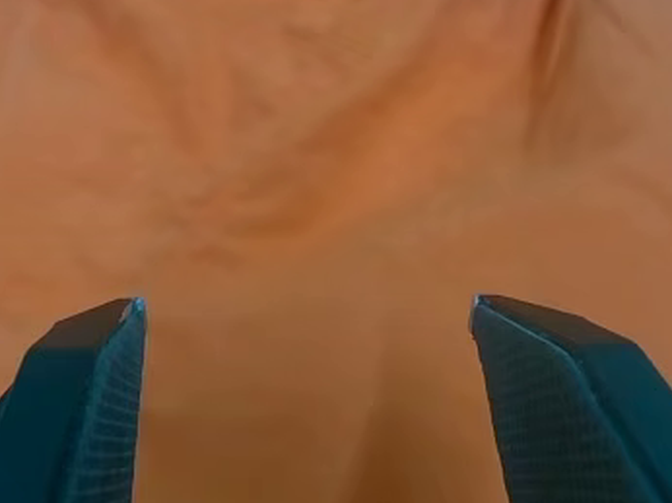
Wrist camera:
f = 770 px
> Is pixel (234, 173) less than 100 millimetres away from where the picture was taken?
(a) No
(b) Yes
(a) No
> In this photo, does the orange fabric at pixel (267, 134) lie less than 300 millimetres from the point the shot was taken from?
(a) Yes
(b) No
(a) Yes
> How far off is pixel (529, 43) from whoever took this picture?
(a) 230 millimetres
(b) 109 millimetres
(a) 230 millimetres
> Looking at this photo, what's the depth of pixel (564, 333)?
(a) 290 millimetres
(b) 160 millimetres
(c) 88 millimetres
(d) 48 millimetres
(c) 88 millimetres
> Where along the depth axis is pixel (202, 286), counting from the camera?
(a) 288 millimetres
(b) 171 millimetres
(b) 171 millimetres
> Estimate the distance between the camera and pixel (321, 82).
(a) 115 millimetres
(b) 208 millimetres
(b) 208 millimetres
